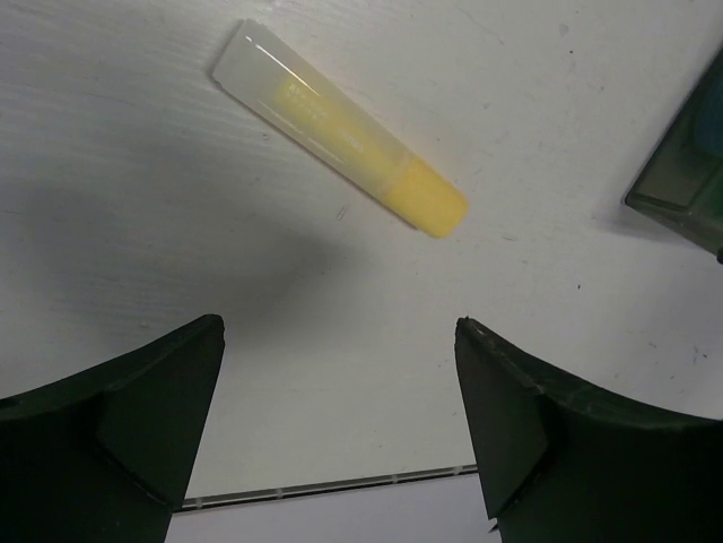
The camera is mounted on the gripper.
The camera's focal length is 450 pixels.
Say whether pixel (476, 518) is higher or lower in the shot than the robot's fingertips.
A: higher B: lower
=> B
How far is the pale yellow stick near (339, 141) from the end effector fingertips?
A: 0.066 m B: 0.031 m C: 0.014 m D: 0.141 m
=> A
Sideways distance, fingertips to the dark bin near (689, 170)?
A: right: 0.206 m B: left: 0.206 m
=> A
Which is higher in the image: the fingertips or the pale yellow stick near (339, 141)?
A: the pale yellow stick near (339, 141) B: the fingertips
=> A
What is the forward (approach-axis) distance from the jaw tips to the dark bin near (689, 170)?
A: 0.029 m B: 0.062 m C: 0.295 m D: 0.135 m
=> D
